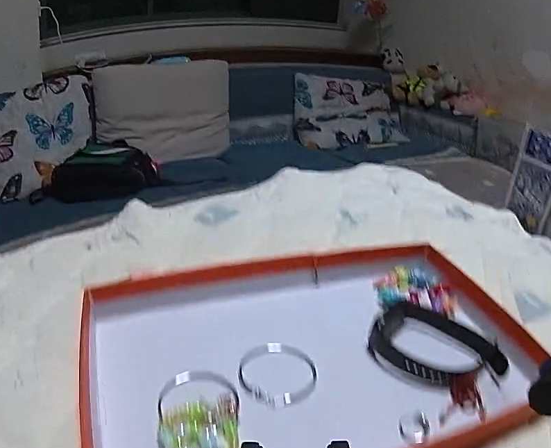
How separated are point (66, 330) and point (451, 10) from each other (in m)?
2.592

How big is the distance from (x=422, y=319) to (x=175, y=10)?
275.9 cm

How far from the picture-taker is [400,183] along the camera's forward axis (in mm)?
595

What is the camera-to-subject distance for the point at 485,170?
76.5 cm

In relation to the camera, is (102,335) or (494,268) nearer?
(102,335)

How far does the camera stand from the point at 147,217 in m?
0.449

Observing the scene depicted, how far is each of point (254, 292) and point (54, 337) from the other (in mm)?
162

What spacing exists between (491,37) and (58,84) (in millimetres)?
2103

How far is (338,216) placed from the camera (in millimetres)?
479

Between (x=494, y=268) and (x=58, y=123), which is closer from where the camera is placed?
(x=494, y=268)

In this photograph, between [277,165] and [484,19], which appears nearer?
[277,165]

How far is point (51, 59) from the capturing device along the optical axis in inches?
78.59

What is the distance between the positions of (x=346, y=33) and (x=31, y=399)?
3.253m

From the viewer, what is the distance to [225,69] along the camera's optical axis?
1.921 m

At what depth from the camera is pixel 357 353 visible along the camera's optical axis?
0.918 ft

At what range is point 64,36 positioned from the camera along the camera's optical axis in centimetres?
208.2

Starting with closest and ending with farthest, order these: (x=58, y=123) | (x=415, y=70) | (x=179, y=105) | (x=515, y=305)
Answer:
(x=515, y=305) → (x=58, y=123) → (x=179, y=105) → (x=415, y=70)

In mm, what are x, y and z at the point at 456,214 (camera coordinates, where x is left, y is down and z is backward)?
(-226, -20, -507)

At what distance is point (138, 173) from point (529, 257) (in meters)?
1.319

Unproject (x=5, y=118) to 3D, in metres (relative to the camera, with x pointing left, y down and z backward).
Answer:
(1.067, -0.500, -1.444)

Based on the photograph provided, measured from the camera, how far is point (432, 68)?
2.313m

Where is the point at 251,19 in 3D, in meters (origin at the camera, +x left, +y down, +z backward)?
(0.169, -1.394, -2.642)

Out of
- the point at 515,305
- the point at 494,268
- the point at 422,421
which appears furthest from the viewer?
the point at 494,268
